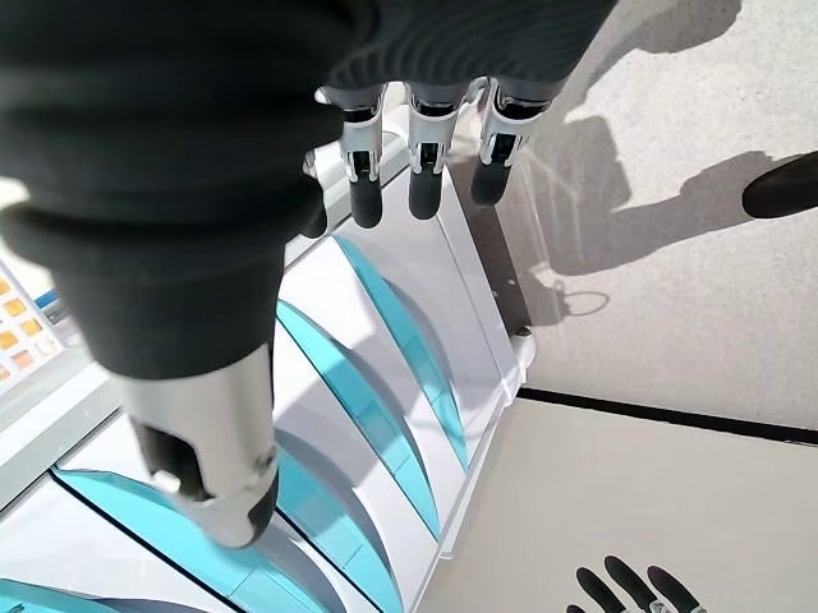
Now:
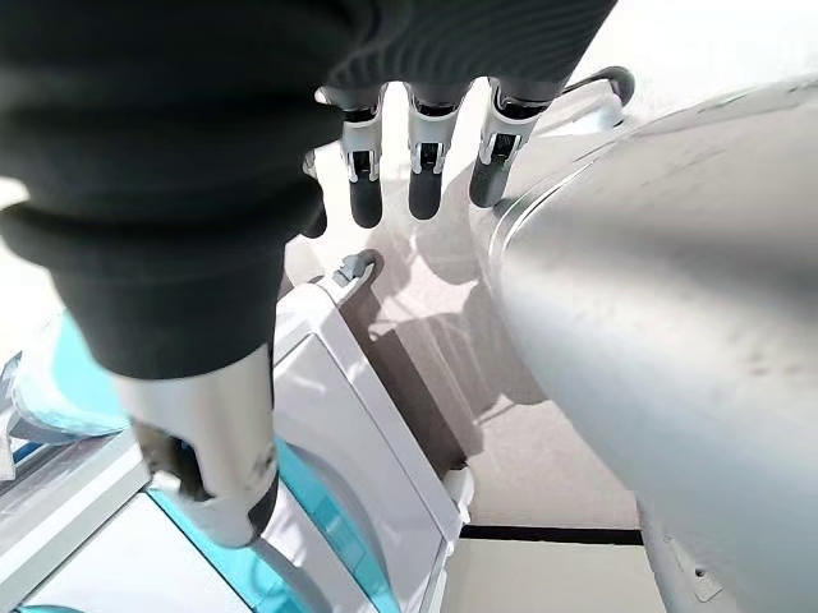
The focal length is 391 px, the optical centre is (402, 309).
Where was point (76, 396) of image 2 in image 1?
hidden
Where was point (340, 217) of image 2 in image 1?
hidden
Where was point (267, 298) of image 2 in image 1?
on the gripper
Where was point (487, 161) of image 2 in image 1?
on the gripper
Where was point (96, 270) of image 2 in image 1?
on the gripper
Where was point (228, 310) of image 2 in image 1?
on the gripper
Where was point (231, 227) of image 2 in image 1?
on the gripper
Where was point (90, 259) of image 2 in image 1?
on the gripper
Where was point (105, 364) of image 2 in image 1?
on the gripper
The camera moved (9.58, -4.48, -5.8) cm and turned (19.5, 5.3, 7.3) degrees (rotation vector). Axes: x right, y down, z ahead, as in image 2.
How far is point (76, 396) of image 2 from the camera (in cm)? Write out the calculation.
In image 1: hidden, so can't triangulate
Estimated depth ≈ 45.6 cm
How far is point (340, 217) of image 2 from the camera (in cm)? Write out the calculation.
In image 1: hidden, so can't triangulate
Estimated depth ≈ 81.9 cm
